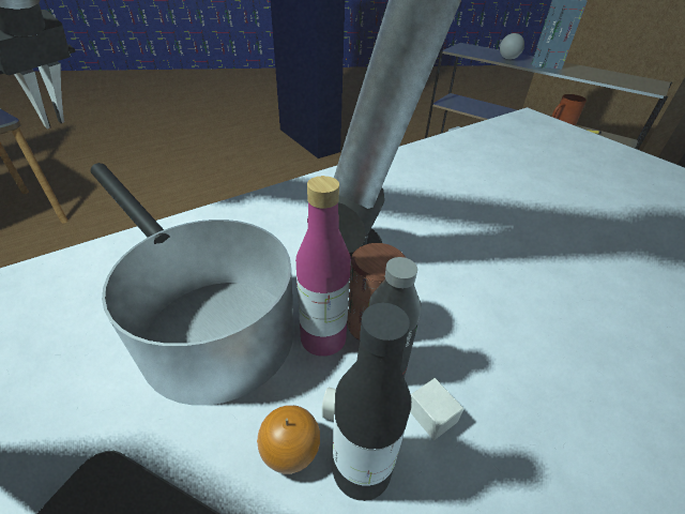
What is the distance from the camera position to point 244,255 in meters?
0.546

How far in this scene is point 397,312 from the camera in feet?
0.825

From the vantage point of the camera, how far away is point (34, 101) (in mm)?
621

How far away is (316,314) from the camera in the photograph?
44.4 centimetres

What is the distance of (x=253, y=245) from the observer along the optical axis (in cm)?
52.8

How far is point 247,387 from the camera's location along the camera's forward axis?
44.6cm

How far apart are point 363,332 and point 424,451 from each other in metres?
0.241

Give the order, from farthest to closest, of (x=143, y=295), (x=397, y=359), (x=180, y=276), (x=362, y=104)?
1. (x=180, y=276)
2. (x=143, y=295)
3. (x=362, y=104)
4. (x=397, y=359)

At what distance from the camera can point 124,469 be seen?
381 millimetres

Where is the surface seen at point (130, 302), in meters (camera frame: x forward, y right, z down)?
(0.471, -0.255, 0.054)

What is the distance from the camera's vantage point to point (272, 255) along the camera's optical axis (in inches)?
20.24

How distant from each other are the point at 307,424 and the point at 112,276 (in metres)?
0.267

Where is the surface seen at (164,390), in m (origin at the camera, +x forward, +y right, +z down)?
(0.433, -0.196, 0.147)

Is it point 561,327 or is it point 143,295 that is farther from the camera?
point 561,327

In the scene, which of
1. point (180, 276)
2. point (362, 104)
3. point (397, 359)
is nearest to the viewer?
point (397, 359)

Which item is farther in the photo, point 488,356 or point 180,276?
point 180,276

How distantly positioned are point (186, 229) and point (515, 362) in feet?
1.487

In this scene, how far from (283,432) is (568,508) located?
0.929 feet

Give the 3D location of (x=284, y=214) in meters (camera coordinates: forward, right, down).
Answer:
(0.724, -0.107, -0.078)

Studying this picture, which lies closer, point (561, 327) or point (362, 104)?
point (362, 104)

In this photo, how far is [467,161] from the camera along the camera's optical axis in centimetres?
90.5

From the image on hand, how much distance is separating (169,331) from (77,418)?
0.432ft

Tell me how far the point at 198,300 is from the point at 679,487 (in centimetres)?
58.8
